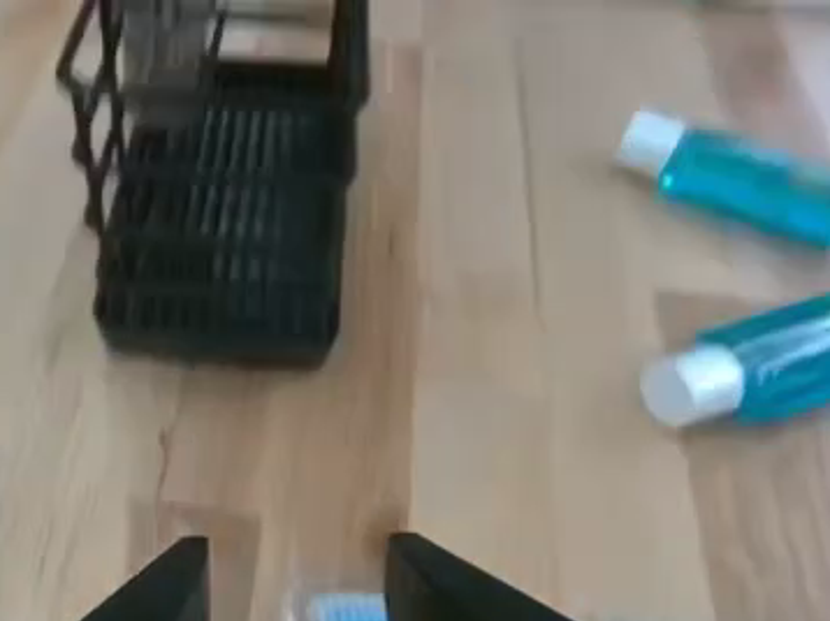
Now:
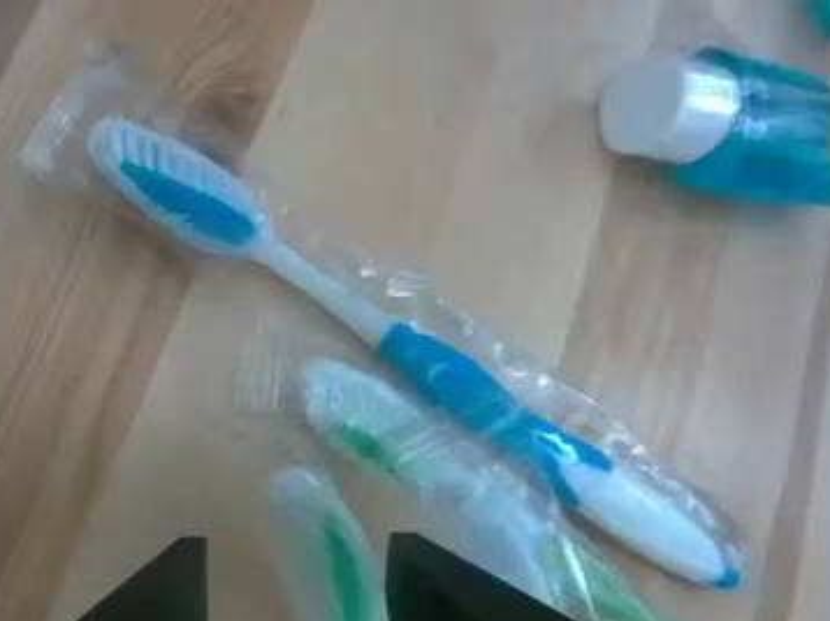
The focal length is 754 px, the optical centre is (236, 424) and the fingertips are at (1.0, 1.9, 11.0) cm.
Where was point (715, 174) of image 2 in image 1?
[764, 408]
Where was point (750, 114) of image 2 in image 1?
[760, 363]
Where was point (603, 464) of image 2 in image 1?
out of view
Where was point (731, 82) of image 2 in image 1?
[727, 354]
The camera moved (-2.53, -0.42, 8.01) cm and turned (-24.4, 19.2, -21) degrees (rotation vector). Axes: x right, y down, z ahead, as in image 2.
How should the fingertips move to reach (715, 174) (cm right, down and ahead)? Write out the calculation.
In image 1: (764, 408)
Lens distortion: small
With the camera's turn undone = (764, 408) rotated by (24.4, -19.2, 21) degrees = (498, 234)
Disparity in x = 498 − 715 = -217 px
Pixels from centre = 498 − 236 = 262 px
Depth = (focal length × move right − pixels from centre × move ahead) ÷ disparity = (754 × (-2.53) − 262 × 8.01) ÷ (-217) = (-1907.62 − 2098.62) ÷ (-217) = -4006.24 ÷ (-217) = 18.5 cm
Right of the camera ≈ 11.9 cm
Down from the camera ≈ -6.2 cm
From the fingertips = (right, down, depth) − fingertips = (11.9, -6.2, 18.5) − (1.0, 1.9, 11.0) = (10.9, -8.1, 7.5) cm
Between the fingers? no
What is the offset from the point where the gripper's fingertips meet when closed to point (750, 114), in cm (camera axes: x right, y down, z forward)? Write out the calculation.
In image 1: (760, 363)
Lens distortion: small
With the camera's turn undone = (760, 363) rotated by (24.4, -19.2, 21) degrees = (516, 194)
Disparity in x = 516 − 750 = -234 px
Pixels from centre = 516 − 236 = 280 px
Depth = (focal length × move right − pixels from centre × move ahead) ÷ disparity = (754 × (-2.53) − 280 × 8.01) ÷ (-234) = (-1907.62 − 2242.8) ÷ (-234) = -4150.42 ÷ (-234) = 17.7 cm
Right of the camera ≈ 12.2 cm
Down from the camera ≈ -7.4 cm
From the fingertips = (right, down, depth) − fingertips = (12.2, -7.4, 17.7) − (1.0, 1.9, 11.0) = (11.2, -9.3, 6.7) cm
Between the fingers? no
